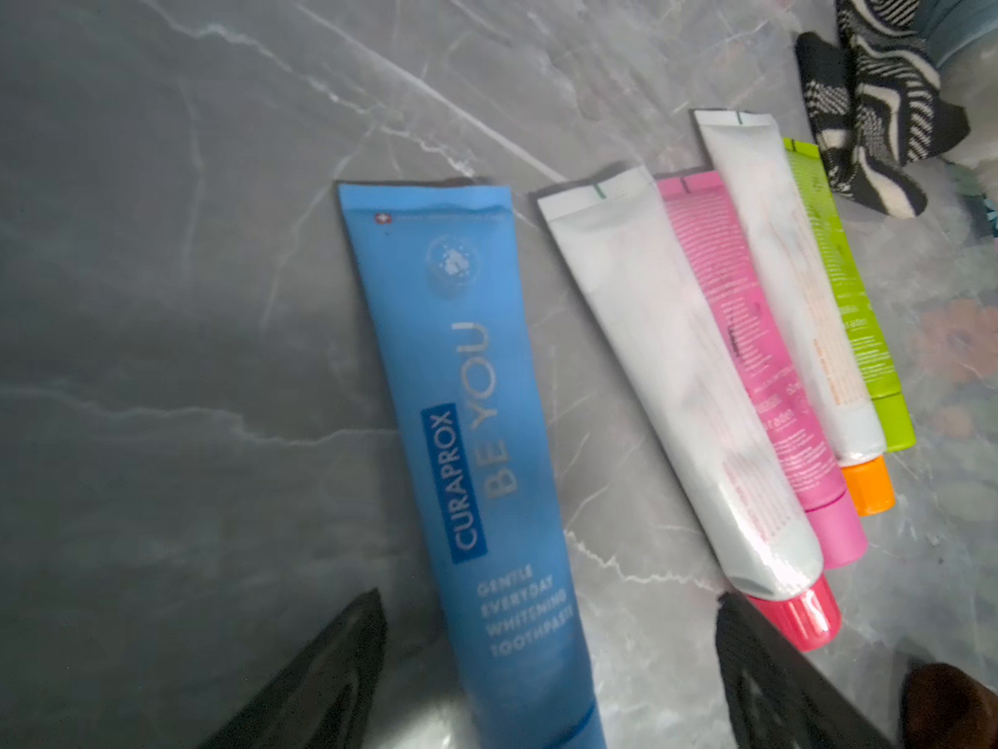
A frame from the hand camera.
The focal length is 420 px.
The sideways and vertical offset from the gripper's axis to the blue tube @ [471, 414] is 2.1 centimetres to the left and 3.6 centimetres up.
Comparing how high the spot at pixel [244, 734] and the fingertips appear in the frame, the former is lower.
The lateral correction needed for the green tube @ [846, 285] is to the right.
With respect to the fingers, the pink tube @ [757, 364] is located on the right.
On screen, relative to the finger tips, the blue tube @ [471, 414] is higher.
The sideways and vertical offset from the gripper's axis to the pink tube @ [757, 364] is 7.2 centimetres to the right and 2.2 centimetres up.
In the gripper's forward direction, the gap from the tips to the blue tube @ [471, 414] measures 2.2 centimetres.
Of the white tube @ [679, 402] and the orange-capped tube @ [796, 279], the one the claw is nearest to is the white tube.
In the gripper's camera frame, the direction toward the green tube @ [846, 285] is up.
